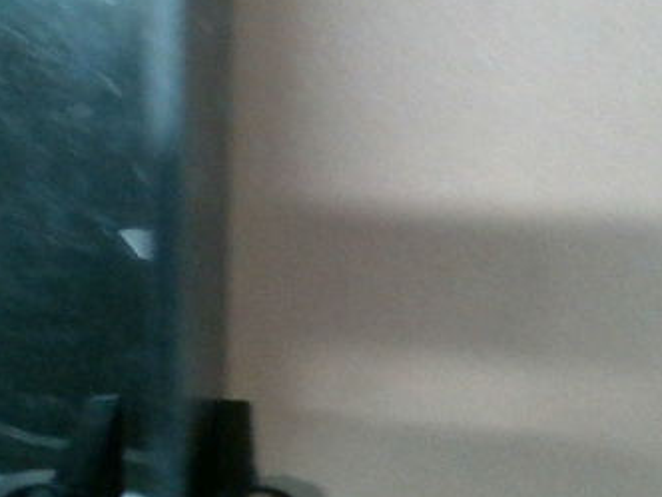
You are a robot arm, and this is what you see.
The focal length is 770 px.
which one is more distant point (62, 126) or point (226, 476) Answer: Probably point (62, 126).
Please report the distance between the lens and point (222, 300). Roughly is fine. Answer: Around 182 mm.
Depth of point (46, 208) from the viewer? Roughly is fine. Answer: Estimated at 187 mm.
